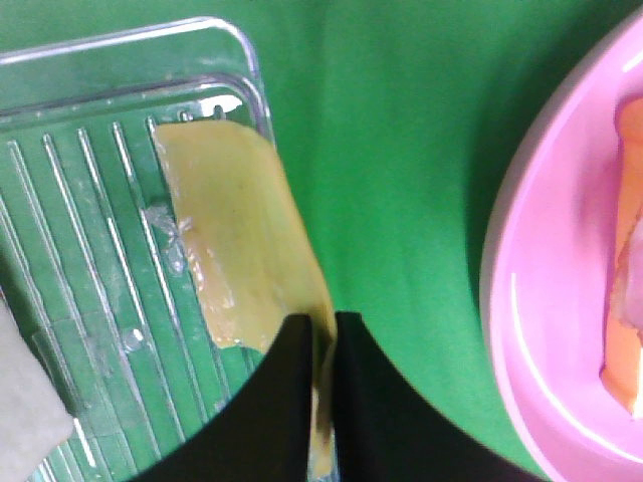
Is the gap between the camera and the point at <326, 58> smaller than 0.1 meters?
nope
Distance between the point at <613, 138> and the point at <18, 139> please
about 0.193 meters
Give me the depth of the point at <18, 139>.
about 0.160 meters
Work out how far the point at <56, 249> is from the camera's viewpoint.
about 0.172 meters
Estimate depth: the point at <58, 213>.
about 0.168 meters
